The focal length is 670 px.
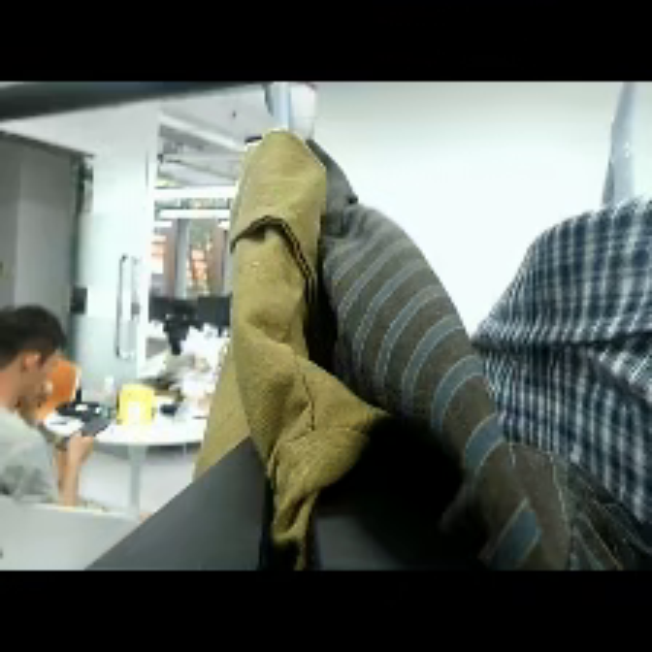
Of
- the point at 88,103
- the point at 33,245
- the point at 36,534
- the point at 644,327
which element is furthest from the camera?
the point at 33,245

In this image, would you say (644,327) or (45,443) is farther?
(45,443)

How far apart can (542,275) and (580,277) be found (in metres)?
0.021

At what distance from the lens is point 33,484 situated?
5.580 ft

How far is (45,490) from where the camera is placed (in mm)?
1727

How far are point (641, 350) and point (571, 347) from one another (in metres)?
0.029

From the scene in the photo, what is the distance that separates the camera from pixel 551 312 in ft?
0.730

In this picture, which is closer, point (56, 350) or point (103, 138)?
point (56, 350)

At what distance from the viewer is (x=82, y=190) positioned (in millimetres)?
4924

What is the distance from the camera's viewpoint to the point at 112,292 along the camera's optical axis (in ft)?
15.830

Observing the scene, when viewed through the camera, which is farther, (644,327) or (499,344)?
(499,344)

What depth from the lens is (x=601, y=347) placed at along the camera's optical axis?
0.647ft

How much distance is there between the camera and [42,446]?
68.65 inches

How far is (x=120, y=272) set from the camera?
4864 millimetres

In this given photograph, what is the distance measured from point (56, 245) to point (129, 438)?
9.570 ft

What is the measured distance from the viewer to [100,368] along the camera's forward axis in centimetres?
471.9

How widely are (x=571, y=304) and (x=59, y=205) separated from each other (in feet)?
16.795

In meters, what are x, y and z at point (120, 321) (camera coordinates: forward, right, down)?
(4.804, -1.165, -0.288)

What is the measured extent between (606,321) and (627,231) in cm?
2.6

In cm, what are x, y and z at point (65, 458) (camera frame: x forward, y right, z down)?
(186.8, -60.7, 27.1)

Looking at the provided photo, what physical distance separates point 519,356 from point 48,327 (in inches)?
70.41

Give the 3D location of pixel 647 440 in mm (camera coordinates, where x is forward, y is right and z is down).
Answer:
(186, 101, 22)

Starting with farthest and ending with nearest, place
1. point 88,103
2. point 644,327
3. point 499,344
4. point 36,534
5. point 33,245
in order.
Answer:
point 33,245 > point 36,534 > point 88,103 > point 499,344 > point 644,327
